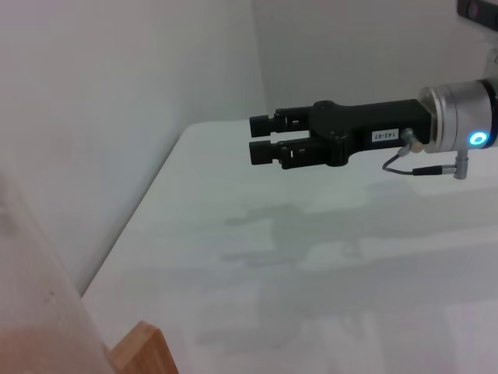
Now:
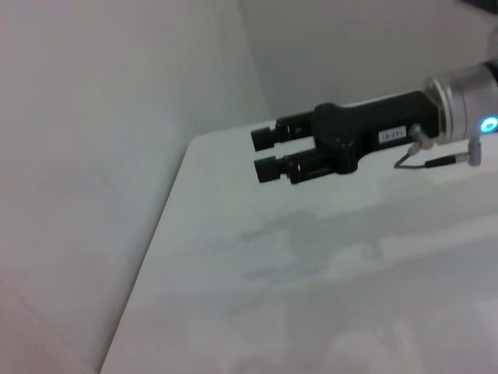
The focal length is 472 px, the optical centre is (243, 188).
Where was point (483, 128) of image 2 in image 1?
[472, 141]
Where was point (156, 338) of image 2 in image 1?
[128, 306]
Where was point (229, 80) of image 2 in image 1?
[233, 74]
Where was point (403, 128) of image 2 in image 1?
[396, 130]
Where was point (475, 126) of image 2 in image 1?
[464, 139]
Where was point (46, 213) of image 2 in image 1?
[37, 165]
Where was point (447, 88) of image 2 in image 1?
[442, 98]
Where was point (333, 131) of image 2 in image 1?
[329, 124]
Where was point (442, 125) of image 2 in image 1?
[433, 133]
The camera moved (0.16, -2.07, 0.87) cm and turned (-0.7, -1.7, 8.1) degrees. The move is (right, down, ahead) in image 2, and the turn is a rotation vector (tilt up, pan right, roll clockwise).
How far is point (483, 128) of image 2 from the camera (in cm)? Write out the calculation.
Same point in image 1: (472, 141)
Lens distortion: small
Corrected for the turn = (472, 141) rotated by (0.7, 1.7, -8.1) degrees = (480, 101)
Shift in y = 101 - 128 = -27 px
Pixels from centre = 101 - 188 = -87 px
Depth = (focal length × move down - pixels from centre × move ahead) / shift = (472 × (-2.07) - (-87) × 0.87) / (-27) = (-977.04 - (-75.69)) / (-27) = -901.35 / (-27) = 33.4 cm
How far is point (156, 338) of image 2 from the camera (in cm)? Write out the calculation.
Same point in image 1: (128, 306)
Lens distortion: small
Corrected for the turn = (128, 306) rotated by (0.7, 1.7, -8.1) degrees = (160, 313)
Shift in y = 313 - 338 = -25 px
Pixels from centre = 313 - 188 = 125 px
Depth = (focal length × move down - pixels from centre × move ahead) / shift = (472 × (-2.07) - 125 × 0.87) / (-25) = (-977.04 - 108.75) / (-25) = -1085.79 / (-25) = 43.4 cm
